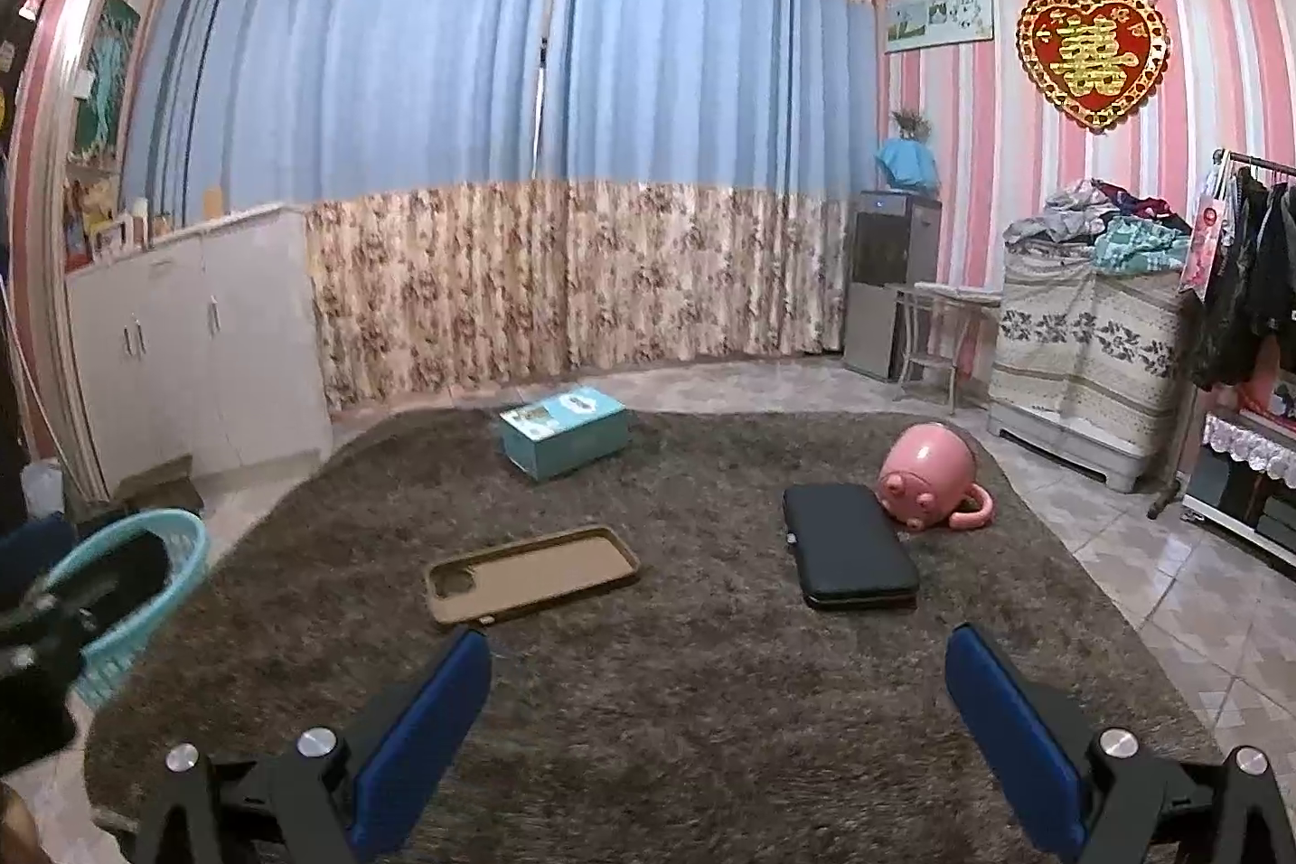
<question>Suppose the image is cut in two down the middle and only the left piece is saved. Is the pink piggy bank in the saved piece?</question>
<answer>no</answer>
<question>Would you need to subtract from the pink piggy bank's x-coordinate to reach the centre's x?</question>
<answer>yes</answer>
